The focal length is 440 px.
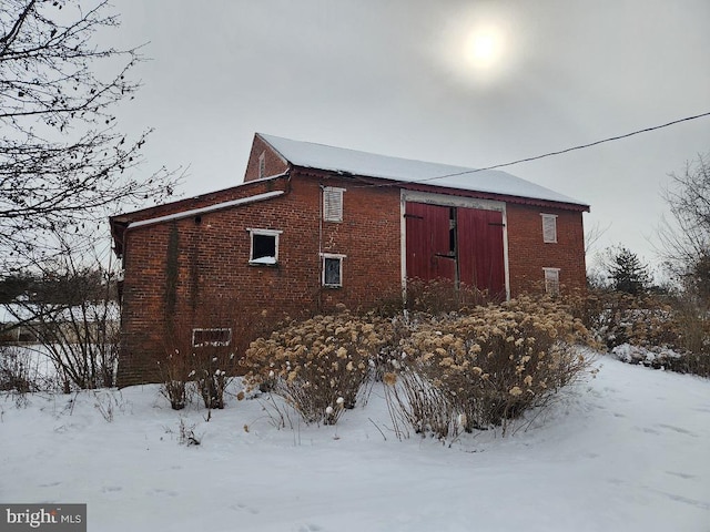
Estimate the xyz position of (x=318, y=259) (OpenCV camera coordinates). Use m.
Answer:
(-0.99, -0.17, 12.06)

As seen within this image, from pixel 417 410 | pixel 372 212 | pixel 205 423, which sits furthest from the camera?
pixel 372 212

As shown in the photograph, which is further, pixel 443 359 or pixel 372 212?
pixel 372 212

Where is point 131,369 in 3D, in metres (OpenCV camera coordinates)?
(-4.80, 2.23, 9.43)

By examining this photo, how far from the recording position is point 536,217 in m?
15.5

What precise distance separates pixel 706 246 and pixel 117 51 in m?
21.3

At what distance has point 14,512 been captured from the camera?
3.71 m

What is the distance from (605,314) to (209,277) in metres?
9.95

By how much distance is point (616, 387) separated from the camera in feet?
23.4

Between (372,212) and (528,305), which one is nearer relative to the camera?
(528,305)

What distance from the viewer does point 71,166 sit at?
4324 mm

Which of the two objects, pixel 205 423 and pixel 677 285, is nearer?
pixel 205 423

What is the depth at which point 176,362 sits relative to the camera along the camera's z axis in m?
7.89

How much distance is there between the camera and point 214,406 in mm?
7723

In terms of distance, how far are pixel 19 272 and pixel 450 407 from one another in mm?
5213

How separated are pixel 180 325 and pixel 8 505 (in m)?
5.93

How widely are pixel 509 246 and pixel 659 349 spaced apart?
6112mm

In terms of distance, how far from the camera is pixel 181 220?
10508 millimetres

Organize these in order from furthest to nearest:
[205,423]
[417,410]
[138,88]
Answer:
1. [205,423]
2. [417,410]
3. [138,88]

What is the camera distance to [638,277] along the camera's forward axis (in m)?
26.4

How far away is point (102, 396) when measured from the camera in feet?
26.9

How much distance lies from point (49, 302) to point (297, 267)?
18.6 feet

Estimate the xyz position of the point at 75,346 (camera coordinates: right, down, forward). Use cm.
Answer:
(-599, 173, 943)
